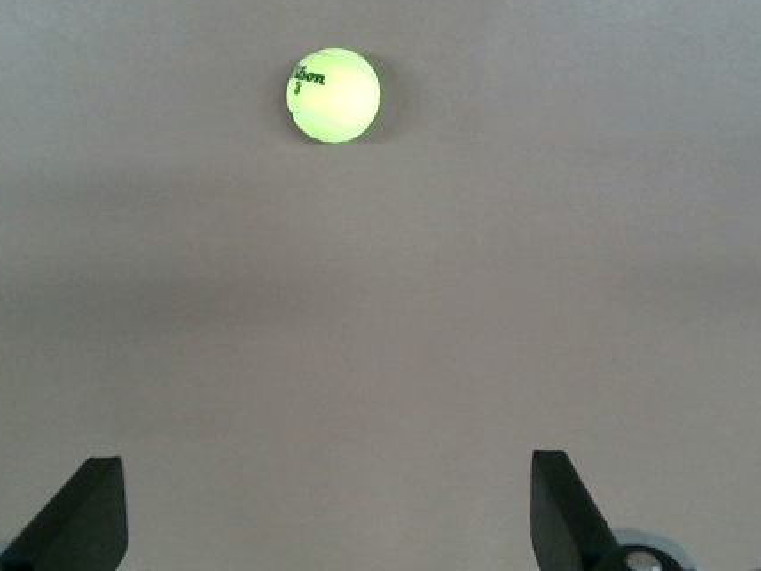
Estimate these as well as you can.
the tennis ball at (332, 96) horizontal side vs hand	Left
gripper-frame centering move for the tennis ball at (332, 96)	0.8in left / 4.4in up
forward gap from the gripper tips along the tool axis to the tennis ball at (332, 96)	12.8in
